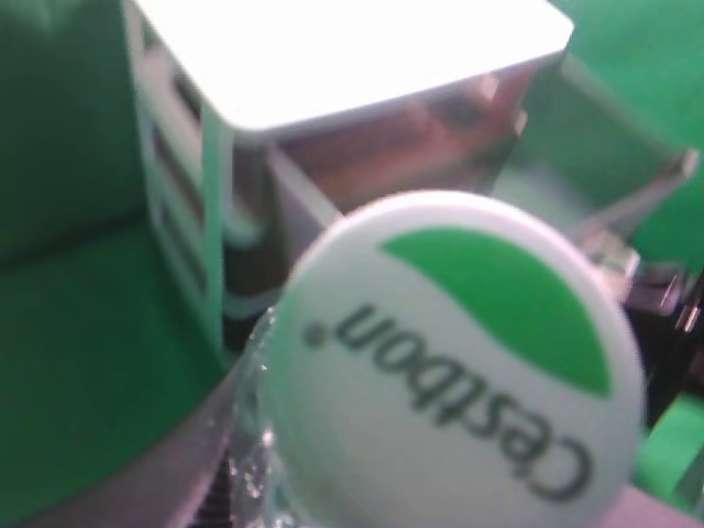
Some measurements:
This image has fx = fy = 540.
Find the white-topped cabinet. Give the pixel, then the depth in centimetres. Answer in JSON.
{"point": [331, 56], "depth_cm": 42.0}

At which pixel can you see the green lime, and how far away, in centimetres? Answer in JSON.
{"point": null, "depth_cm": null}

